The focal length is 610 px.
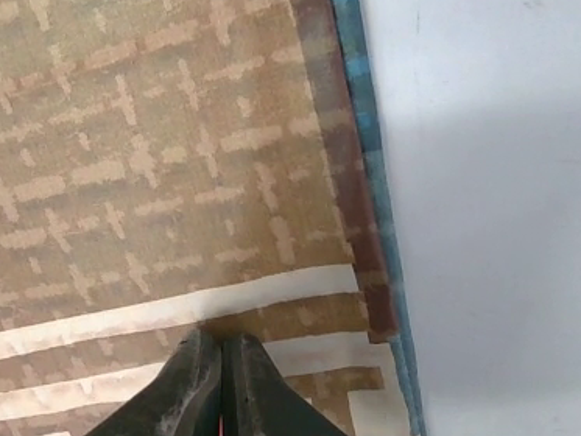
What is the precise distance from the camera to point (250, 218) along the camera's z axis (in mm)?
131

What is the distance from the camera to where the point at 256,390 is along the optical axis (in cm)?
10.1

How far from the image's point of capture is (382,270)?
133 millimetres

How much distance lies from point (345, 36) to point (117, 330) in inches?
3.27

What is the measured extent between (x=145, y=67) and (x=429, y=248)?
7.1cm

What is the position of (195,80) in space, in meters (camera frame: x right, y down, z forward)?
(-0.019, -0.027, 0.121)

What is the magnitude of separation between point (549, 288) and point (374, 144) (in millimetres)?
51

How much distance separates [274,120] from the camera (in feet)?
0.404

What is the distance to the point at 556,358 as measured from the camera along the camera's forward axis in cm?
14.3

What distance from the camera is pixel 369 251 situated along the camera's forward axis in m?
0.131

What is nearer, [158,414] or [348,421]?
[158,414]

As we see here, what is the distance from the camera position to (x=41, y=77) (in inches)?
4.85

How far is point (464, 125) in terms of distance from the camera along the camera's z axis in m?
0.129

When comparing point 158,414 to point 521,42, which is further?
point 521,42

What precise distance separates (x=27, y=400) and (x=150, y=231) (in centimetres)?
6.2

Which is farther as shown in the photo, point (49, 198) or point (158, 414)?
point (49, 198)

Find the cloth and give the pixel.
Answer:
[52, 136]

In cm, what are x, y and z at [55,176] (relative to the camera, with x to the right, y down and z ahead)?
(-5.1, -0.9, 13.0)
